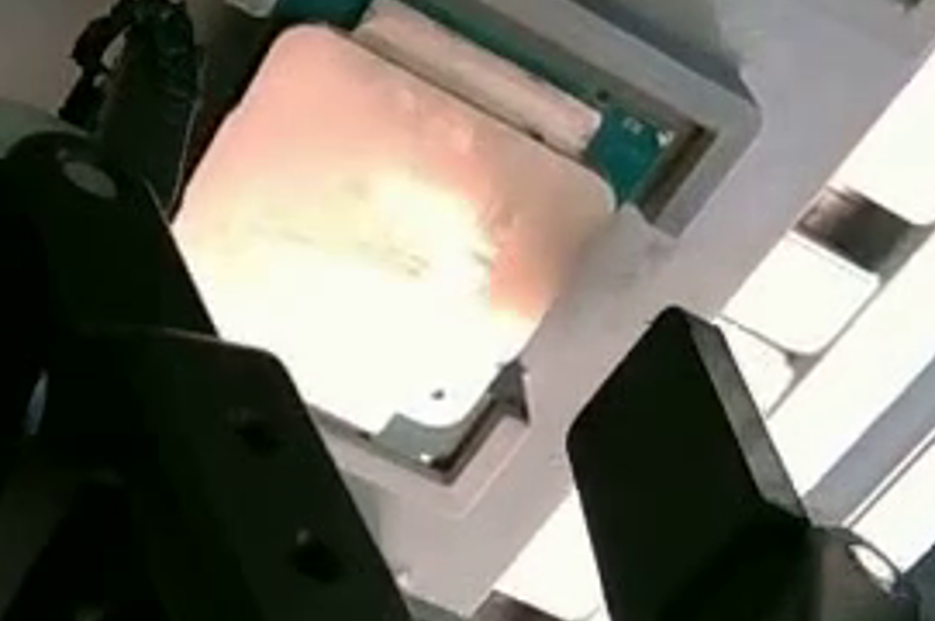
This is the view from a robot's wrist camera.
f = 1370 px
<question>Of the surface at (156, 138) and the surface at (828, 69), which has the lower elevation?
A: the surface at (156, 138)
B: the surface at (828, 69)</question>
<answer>B: the surface at (828, 69)</answer>
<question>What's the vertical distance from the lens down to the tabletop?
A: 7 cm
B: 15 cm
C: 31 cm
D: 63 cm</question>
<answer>B: 15 cm</answer>
